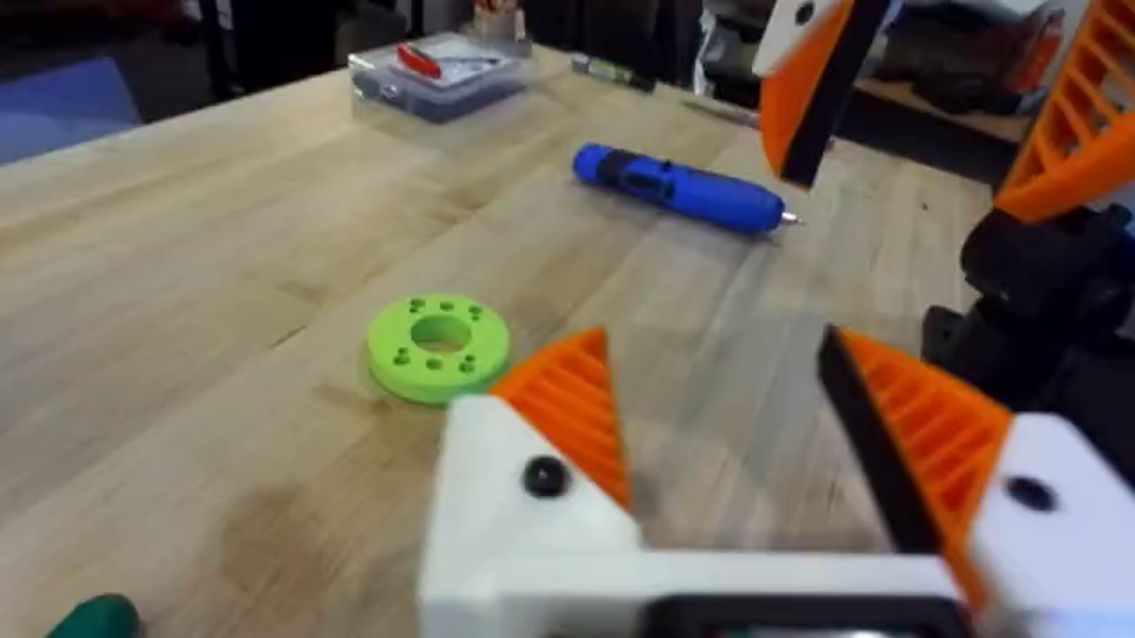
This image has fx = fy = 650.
**Width of the blue screwdriver seen at column 678, row 185 greater than 10 centimetres?**
No.

**Estimate the distance from the camera to the blue screwdriver seen at column 678, row 185. (in cm) Just the number.**
60.4

**From the image, estimate how long the blue screwdriver seen at column 678, row 185 really is. (in cm) Just the number.**
22.9

